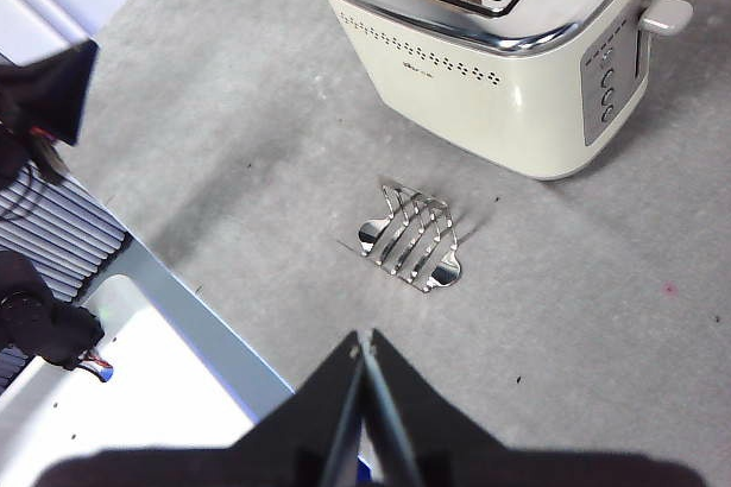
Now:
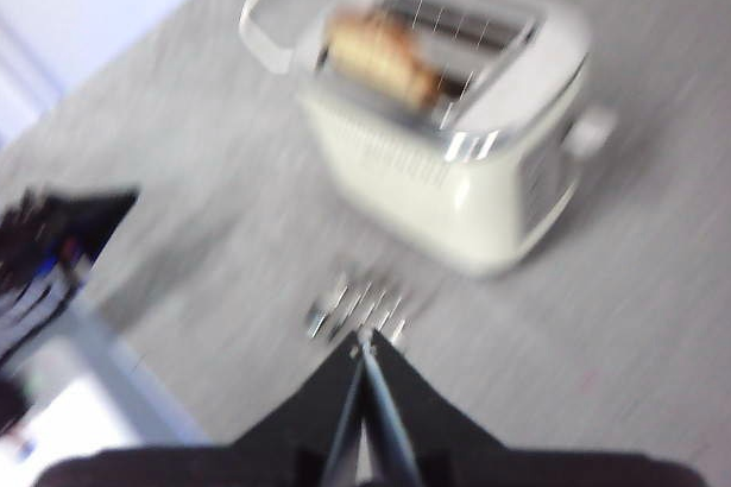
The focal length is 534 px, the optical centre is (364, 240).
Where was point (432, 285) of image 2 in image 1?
[485, 201]
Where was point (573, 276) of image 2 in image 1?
[643, 182]
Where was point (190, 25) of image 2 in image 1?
out of view
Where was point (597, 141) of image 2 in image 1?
[675, 25]
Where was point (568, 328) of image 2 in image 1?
[637, 239]
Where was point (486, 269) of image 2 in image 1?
[545, 180]
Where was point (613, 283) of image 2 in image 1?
[690, 187]
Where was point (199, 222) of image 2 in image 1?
[242, 149]
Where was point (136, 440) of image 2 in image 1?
[201, 363]
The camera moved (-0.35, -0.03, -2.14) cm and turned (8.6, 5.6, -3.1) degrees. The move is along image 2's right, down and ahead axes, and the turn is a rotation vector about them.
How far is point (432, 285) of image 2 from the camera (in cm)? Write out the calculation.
Match in image 1: (485, 201)
Lens distortion: small
Without the rotation = (485, 201) rotated by (-8.6, -5.6, 3.1) degrees = (431, 286)
Parallax in x = 431 - 432 = -1 px, too small to triangulate
Depth ≈ 52.8 cm
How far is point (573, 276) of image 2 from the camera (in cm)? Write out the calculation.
Match in image 1: (643, 182)
Lens distortion: small
Without the rotation = (643, 182) rotated by (-8.6, -5.6, 3.1) degrees = (579, 276)
Parallax in x = 579 - 573 = 6 px, too small to triangulate
Depth ≈ 49.6 cm
